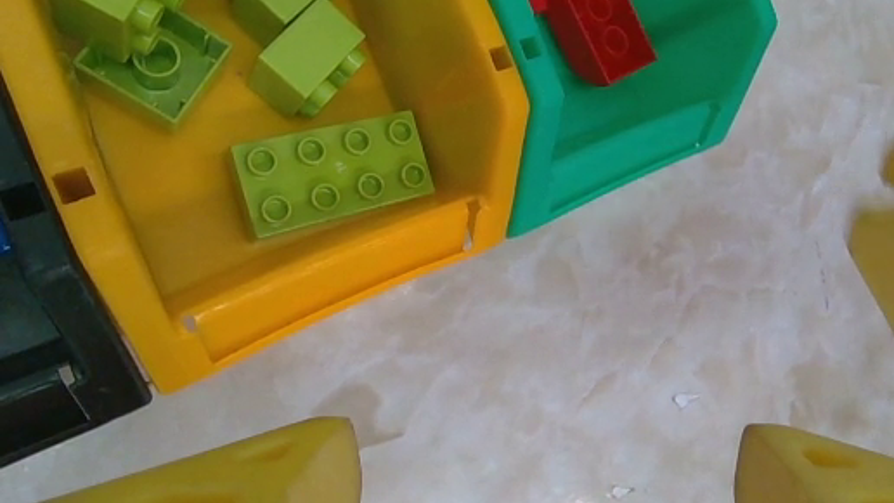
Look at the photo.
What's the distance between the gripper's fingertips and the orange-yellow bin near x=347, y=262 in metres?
About 0.133 meters
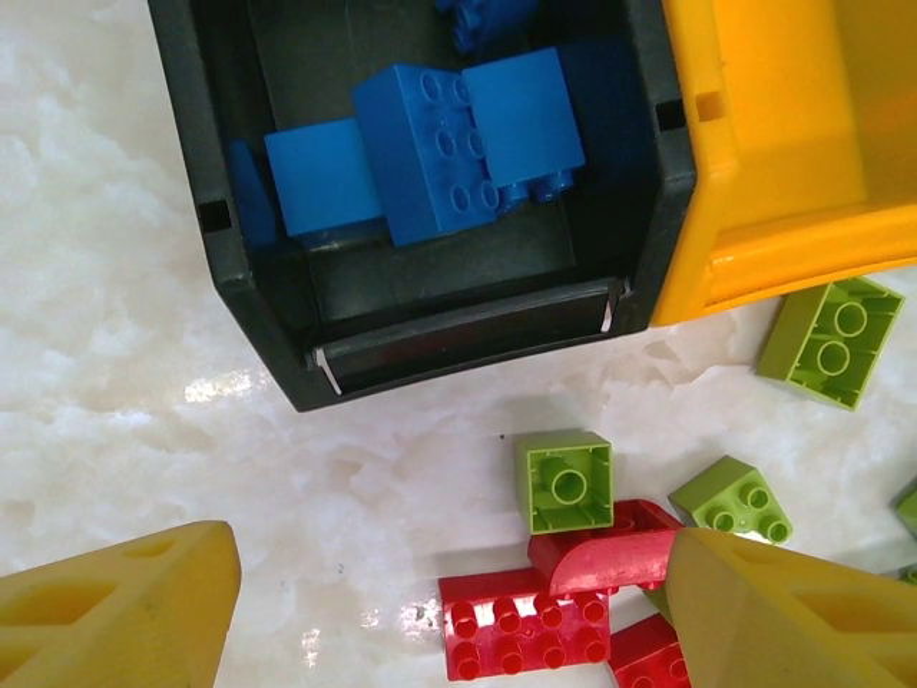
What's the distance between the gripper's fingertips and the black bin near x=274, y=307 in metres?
About 0.081 meters
